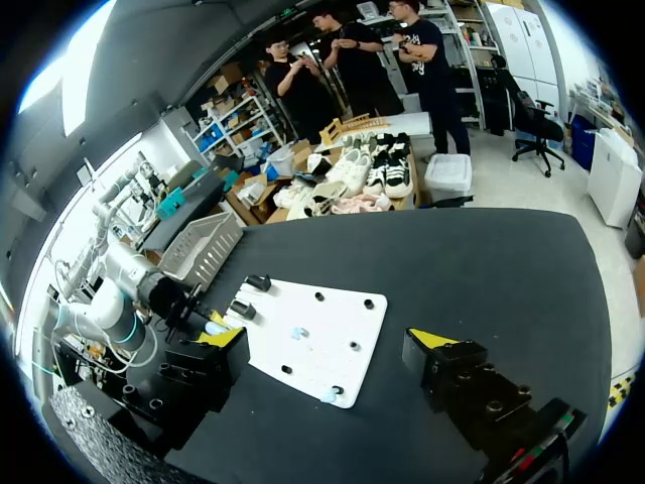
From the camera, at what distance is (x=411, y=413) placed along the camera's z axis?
171mm

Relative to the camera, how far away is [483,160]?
1522mm

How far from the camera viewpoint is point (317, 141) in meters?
1.805

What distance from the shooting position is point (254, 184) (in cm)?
188.1

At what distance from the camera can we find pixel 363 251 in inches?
14.23

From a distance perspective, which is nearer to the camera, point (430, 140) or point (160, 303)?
point (160, 303)

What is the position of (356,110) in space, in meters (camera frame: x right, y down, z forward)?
(0.257, -1.259, 1.559)

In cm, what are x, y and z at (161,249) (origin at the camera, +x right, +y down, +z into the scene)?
(-110.3, -2.4, 110.7)

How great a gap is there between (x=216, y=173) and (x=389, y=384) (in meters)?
1.641

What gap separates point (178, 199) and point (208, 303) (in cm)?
190.4

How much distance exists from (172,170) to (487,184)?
5.111m

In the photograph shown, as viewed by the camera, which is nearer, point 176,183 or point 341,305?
point 341,305

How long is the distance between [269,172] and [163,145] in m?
3.468

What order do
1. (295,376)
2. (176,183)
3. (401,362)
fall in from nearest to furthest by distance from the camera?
(401,362) → (295,376) → (176,183)

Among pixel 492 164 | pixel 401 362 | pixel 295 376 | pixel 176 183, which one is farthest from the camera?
pixel 176 183

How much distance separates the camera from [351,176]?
3.016 feet

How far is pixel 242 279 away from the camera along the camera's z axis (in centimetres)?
45.3

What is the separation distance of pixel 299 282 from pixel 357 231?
145 millimetres

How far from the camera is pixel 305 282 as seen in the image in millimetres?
368

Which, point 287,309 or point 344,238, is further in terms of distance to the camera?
point 344,238

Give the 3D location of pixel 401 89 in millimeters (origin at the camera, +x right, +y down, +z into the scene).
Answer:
(925, -2036, 1940)

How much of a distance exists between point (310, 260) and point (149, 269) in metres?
0.314

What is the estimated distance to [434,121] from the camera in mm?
1251
